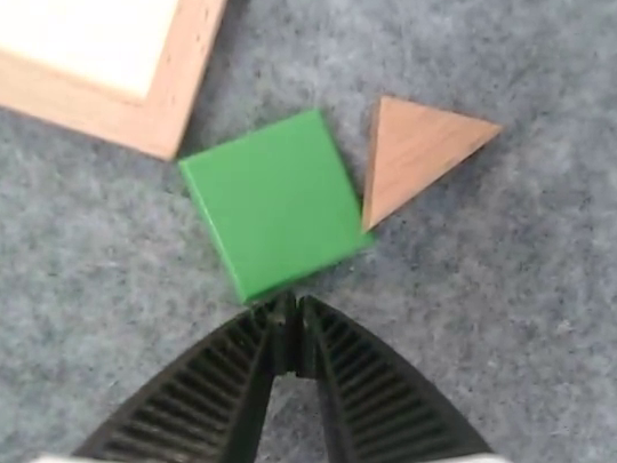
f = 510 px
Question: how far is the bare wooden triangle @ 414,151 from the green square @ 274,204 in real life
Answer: 4 cm

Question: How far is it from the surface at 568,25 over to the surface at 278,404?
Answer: 13 cm

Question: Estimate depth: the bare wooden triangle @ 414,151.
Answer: 12 cm

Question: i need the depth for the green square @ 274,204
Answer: 12 cm

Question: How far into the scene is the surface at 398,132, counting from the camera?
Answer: 12 cm

